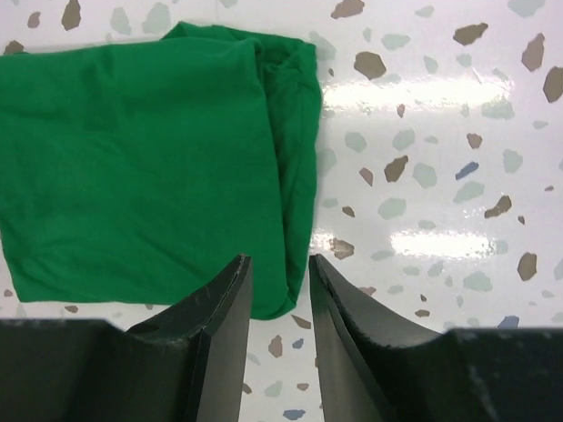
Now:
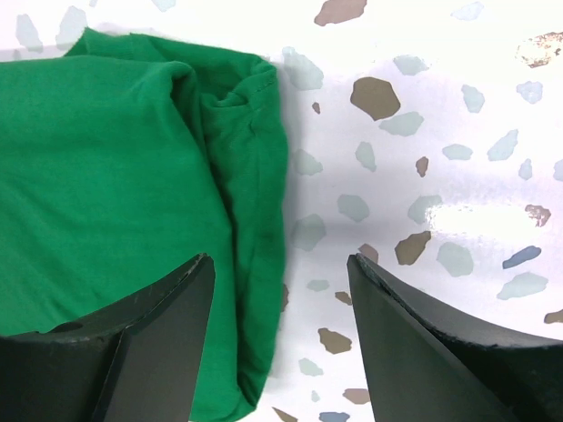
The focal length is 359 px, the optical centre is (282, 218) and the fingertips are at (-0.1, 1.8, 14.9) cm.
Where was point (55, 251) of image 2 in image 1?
[140, 189]
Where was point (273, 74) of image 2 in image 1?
[313, 48]
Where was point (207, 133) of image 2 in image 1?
[267, 90]
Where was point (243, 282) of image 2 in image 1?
[286, 203]
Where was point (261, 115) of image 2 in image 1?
[307, 75]
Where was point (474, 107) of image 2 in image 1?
[431, 70]
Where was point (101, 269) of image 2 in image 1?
[178, 202]
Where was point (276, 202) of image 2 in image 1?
[312, 139]
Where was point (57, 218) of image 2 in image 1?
[145, 161]
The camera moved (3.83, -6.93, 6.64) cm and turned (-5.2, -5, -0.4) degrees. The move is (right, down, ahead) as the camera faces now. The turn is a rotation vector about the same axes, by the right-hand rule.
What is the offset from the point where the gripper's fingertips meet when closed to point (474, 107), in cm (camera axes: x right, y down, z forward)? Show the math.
Match in image 1: (431, 70)
Lens distortion: small
Without the rotation = (431, 70) rotated by (5.2, 5, 0.4) degrees = (478, 24)
Parallax in y = 24 - 107 = -83 px
Pixels from centre = 24 - 218 = -194 px
Depth = (focal length * move down - pixels from centre * move ahead) / parallax = (359 * (-6.93) - (-194) * 6.64) / (-83) = (-2487.87 - (-1288.16)) / (-83) = -1199.71 / (-83) = 14.5 cm
Right of the camera = (x - centre x) * depth / focal length = (474 - 282) * 14.5 / 359 = 7.8 cm
Down from the camera = (y - centre y) * depth / focal length = (107 - 218) * 14.5 / 359 = -4.5 cm
Offset = (right, down, depth) - fingertips = (7.8, -4.5, 14.5) - (-0.1, 1.8, 14.9) = (7.9, -6.3, -0.4) cm
Between the fingers? no
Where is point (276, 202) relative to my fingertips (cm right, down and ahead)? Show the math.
Match in image 1: (312, 139)
Lens distortion: small
Without the rotation = (312, 139) rotated by (5.2, 5, 0.4) degrees = (346, 103)
Parallax in y = 103 - 202 = -99 px
Pixels from centre = 103 - 218 = -115 px
Depth = (focal length * move down - pixels from centre * move ahead) / parallax = (359 * (-6.93) - (-115) * 6.64) / (-99) = (-2487.87 - (-763.6)) / (-99) = -1724.27 / (-99) = 17.4 cm
Right of the camera = (x - centre x) * depth / focal length = (276 - 282) * 17.4 / 359 = -0.3 cm
Down from the camera = (y - centre y) * depth / focal length = (202 - 218) * 17.4 / 359 = -0.8 cm
Offset = (right, down, depth) - fingertips = (-0.3, -0.8, 17.4) - (-0.1, 1.8, 14.9) = (-0.2, -2.6, 2.5) cm
Between the fingers? no
